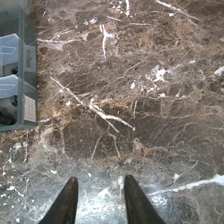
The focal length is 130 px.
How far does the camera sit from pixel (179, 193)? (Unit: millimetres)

Looks like 180 millimetres.

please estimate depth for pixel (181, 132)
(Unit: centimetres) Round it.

20 centimetres or so.

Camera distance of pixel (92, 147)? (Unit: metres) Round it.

The depth is 0.20 metres.

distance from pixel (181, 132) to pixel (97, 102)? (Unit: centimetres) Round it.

About 13 centimetres, straight-line.

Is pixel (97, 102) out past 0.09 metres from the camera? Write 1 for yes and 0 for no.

1

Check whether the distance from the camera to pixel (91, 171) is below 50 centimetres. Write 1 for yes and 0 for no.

1

